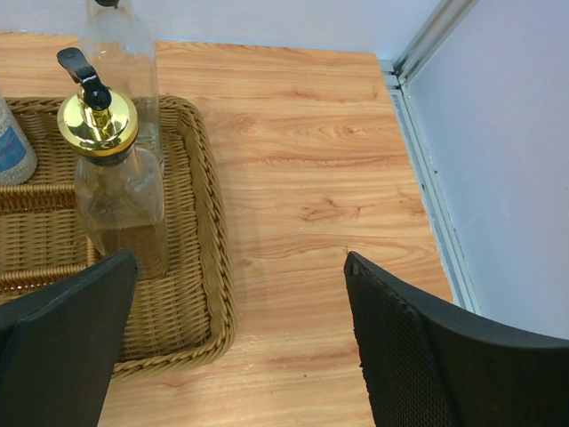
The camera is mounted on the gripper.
* **range to the tray at (200,294):** 40.3 centimeters
* **3D dist the spot at (352,43) to the spot at (278,354):** 47.9 centimeters
* **d(the gold-spouted cruet at (111,178), the spot at (88,319)):** 10.8 centimeters
* **the spot at (278,354) depth:** 41.6 centimeters
* **the spot at (352,43) distance from viewpoint:** 61.2 centimeters
* **depth offset the gold-spouted cruet at (111,178) relative to the spot at (88,319):** 9.0 centimeters
